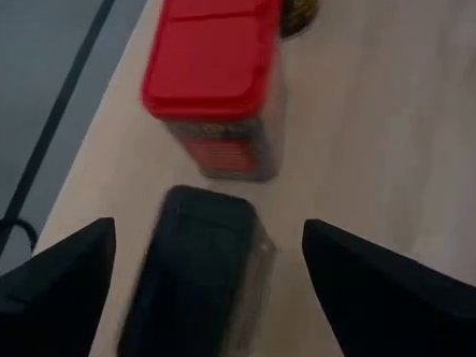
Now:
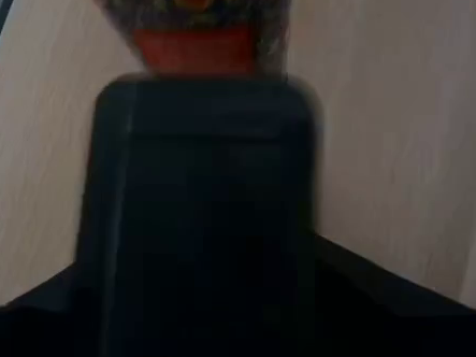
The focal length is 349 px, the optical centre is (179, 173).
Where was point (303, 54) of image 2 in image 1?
[296, 144]
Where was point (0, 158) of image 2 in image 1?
[87, 207]
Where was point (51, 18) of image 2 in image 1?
[127, 113]
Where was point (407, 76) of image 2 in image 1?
[367, 162]
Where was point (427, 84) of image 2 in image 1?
[380, 168]
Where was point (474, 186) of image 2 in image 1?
[413, 240]
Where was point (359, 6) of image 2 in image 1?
[335, 114]
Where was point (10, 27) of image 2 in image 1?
[99, 118]
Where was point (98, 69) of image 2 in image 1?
[157, 149]
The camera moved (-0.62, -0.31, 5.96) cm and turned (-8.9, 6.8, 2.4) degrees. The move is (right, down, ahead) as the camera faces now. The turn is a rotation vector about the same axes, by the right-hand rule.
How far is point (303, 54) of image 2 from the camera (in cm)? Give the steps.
Same point in image 1: (296, 144)
Lens distortion: small
With the camera's turn undone = (296, 144) rotated by (8.9, -6.8, -2.4) degrees = (251, 86)
Shift in x = 251 − 303 = -52 px
Pixels from centre = 251 − 179 = 72 px
Depth = (focal length × move right − pixels from centre × move ahead) / shift = (349 × (-0.62) − 72 × 5.96) / (-52) = (-216.38 − 429.12) / (-52) = -645.5 / (-52) = 12.4 cm
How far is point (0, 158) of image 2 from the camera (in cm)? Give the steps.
Same point in image 1: (87, 207)
Lens distortion: small
With the camera's turn undone = (87, 207) rotated by (8.9, -6.8, -2.4) degrees = (42, 158)
Shift in x = 42 − 0 = 42 px
Pixels from centre = 42 − 179 = -137 px
Depth = (focal length × move right − pixels from centre × move ahead) / shift = (349 × (-0.62) − (-137) × 5.96) / 42 = (-216.38 − (-816.52)) / 42 = 600.14 / 42 = 14.3 cm
